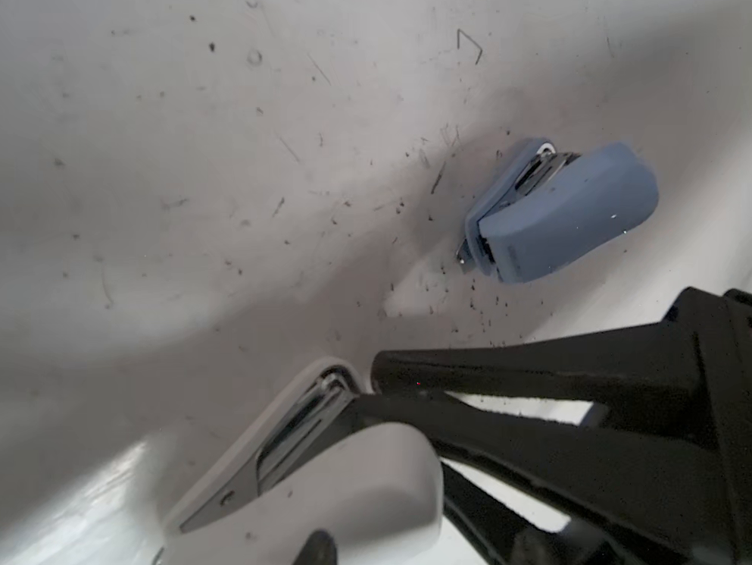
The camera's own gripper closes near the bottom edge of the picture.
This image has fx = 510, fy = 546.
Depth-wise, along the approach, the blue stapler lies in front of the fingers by 3.5 inches.
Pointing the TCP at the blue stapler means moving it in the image up.
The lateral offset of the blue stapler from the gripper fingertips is 1.8 inches right.
